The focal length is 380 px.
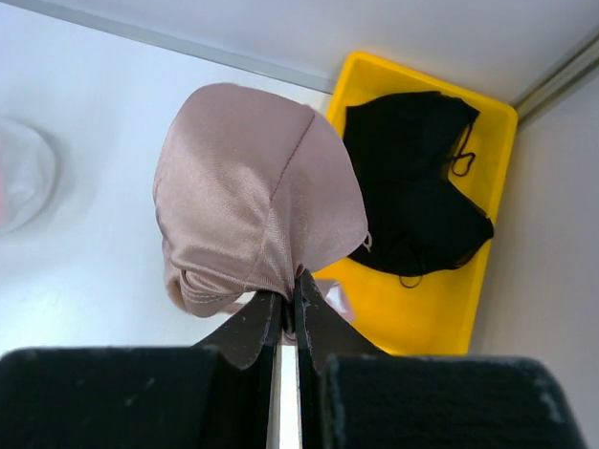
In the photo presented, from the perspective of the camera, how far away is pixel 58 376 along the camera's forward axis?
3.3 centimetres

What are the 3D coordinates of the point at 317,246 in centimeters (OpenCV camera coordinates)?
(0.6, 0.8, 13.7)

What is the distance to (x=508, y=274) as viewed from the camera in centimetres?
46.4

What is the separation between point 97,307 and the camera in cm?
46.0

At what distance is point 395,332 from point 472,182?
237mm

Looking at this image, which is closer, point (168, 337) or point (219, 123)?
point (219, 123)

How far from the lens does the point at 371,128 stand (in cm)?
52.6

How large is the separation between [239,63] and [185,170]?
1.607ft

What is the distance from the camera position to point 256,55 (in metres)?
0.563

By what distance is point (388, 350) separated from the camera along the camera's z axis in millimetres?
467

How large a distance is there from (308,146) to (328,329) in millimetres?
69

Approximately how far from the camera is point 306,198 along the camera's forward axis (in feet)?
0.430

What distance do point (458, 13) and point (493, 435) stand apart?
19.09 inches

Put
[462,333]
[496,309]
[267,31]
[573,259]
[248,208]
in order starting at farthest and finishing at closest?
[267,31] → [496,309] → [462,333] → [573,259] → [248,208]

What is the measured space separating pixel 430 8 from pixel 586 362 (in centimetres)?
38.8

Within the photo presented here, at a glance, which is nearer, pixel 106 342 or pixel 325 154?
pixel 325 154

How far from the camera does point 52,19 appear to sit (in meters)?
0.557

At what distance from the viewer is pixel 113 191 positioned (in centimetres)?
49.8

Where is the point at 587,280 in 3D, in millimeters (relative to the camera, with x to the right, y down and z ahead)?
(266, 52, 343)

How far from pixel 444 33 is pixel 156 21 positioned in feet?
1.321

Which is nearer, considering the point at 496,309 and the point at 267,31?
the point at 496,309

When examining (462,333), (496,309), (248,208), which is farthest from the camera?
(496,309)

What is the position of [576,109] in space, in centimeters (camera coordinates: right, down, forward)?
(31.4, -13.1, 42.0)
